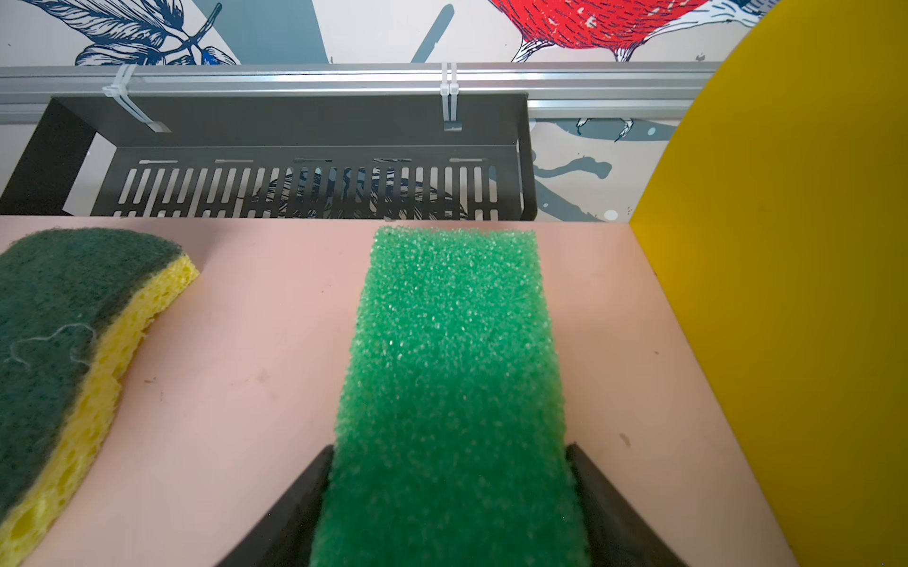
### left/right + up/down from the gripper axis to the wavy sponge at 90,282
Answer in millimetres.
132 millimetres to the left and 36 millimetres up

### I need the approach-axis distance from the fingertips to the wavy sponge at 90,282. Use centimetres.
3.9 centimetres

